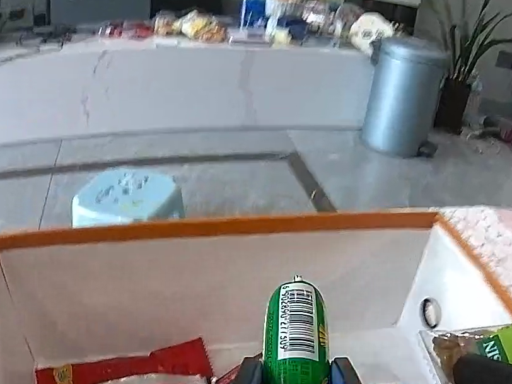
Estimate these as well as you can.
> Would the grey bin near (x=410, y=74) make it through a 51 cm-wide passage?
Yes
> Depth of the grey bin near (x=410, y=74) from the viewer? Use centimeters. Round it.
Relative to the camera, the grey bin near (x=410, y=74) sits at a depth of 146 cm.
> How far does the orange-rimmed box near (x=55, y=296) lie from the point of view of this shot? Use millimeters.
The estimated depth of the orange-rimmed box near (x=55, y=296) from the camera is 266 mm.
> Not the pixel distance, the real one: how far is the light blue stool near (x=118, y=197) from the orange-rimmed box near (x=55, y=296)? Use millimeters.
The light blue stool near (x=118, y=197) and the orange-rimmed box near (x=55, y=296) are 734 mm apart.
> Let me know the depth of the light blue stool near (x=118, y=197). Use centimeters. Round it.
The distance from the camera to the light blue stool near (x=118, y=197) is 94 cm.
